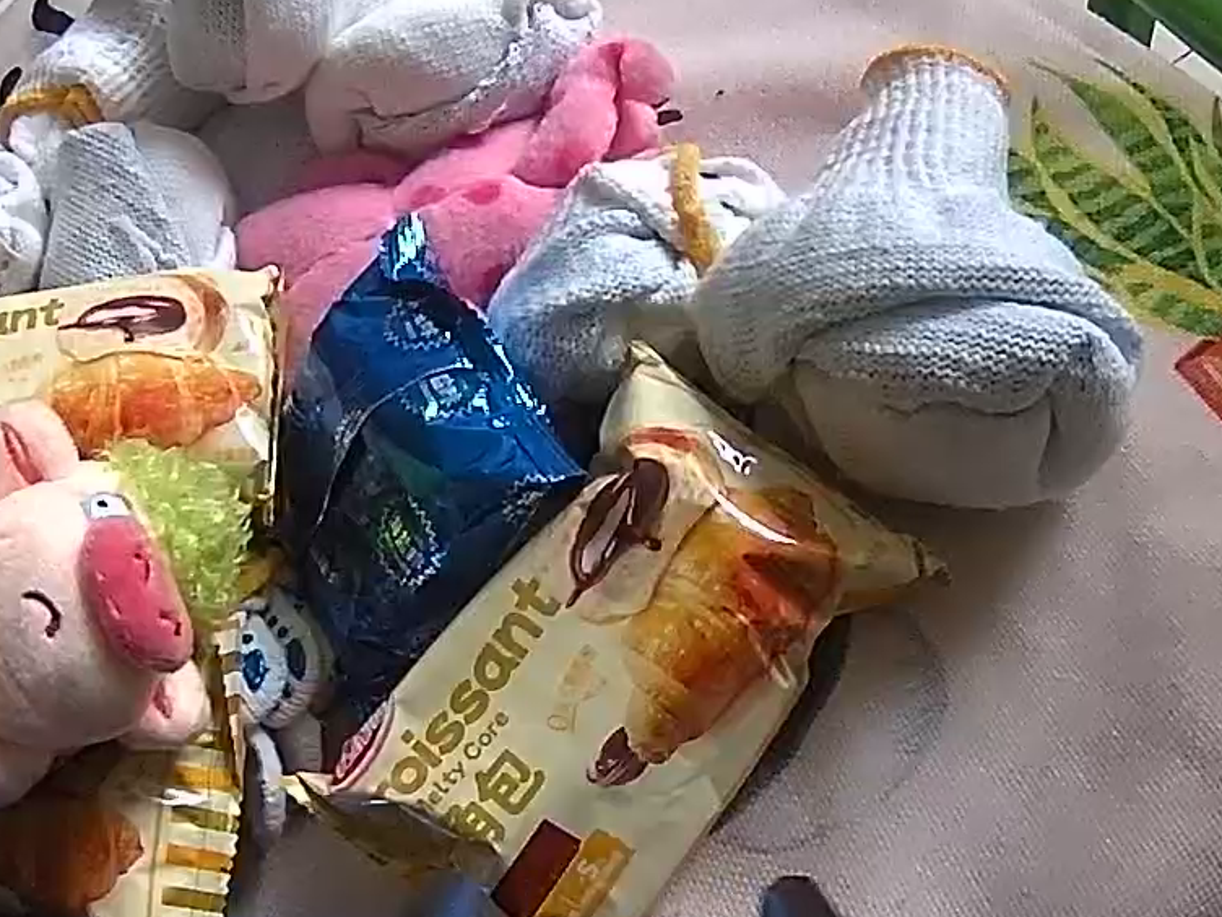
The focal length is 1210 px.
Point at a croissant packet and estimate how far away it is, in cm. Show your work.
Pixel: (589, 712)
Edge pixels: (481, 593), (740, 787)
Apparent size = sqrt((740 - 481)^2 + (787 - 593)^2) = 324 px
Physical size: about 6.1 cm
Distance = focal length * physical size / apparent size = 1210 * 6.1 / 324 = 22.8 cm
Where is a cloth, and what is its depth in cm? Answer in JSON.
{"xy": [923, 324], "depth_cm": 20.6}
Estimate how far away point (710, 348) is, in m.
0.245
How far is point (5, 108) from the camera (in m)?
0.312
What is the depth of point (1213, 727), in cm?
20.7
